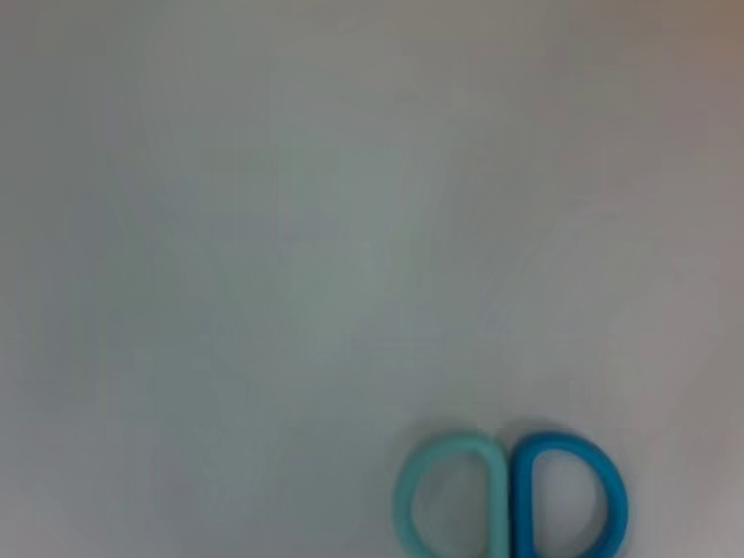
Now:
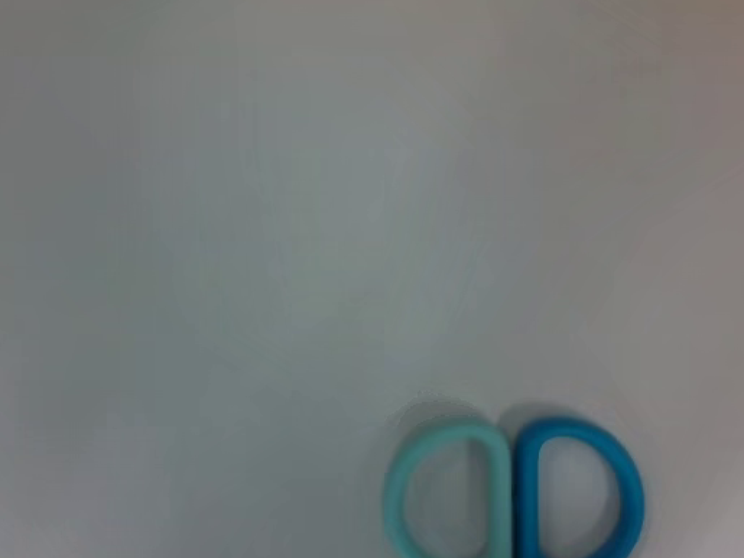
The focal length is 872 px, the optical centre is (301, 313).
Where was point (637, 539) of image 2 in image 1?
[622, 542]
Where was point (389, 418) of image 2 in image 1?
[397, 433]
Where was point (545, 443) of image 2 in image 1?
[538, 455]
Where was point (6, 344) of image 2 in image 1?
[56, 368]
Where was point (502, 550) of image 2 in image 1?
[499, 551]
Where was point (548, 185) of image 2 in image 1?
[539, 223]
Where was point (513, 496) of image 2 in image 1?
[510, 503]
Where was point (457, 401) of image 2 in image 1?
[458, 417]
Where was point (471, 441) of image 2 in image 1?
[471, 454]
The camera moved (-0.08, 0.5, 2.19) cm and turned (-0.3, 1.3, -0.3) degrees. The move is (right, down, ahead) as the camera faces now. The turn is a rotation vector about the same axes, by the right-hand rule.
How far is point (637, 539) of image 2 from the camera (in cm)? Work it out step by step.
Match in image 1: (622, 542)
Lens distortion: small
With the camera's turn undone = (622, 542) rotated by (0.3, -1.3, 0.3) degrees = (598, 537)
Shift in x = 598 - 637 = -39 px
Pixels from centre = 598 - 301 = 297 px
Depth = (focal length * move right - pixels from centre * move ahead) / shift = (872 * (-0.08) - 297 * 2.19) / (-39) = (-69.76 - 650.43) / (-39) = -720.19 / (-39) = 18.5 cm
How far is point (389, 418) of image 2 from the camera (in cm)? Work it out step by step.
Match in image 1: (397, 433)
Lens distortion: small
With the camera's turn undone = (397, 433) rotated by (0.3, -1.3, 0.3) degrees = (376, 429)
Shift in x = 376 - 389 = -13 px
Pixels from centre = 376 - 301 = 75 px
Depth = (focal length * move right - pixels from centre * move ahead) / shift = (872 * (-0.08) - 75 * 2.19) / (-13) = (-69.76 - 164.25) / (-13) = -234.01 / (-13) = 18.0 cm
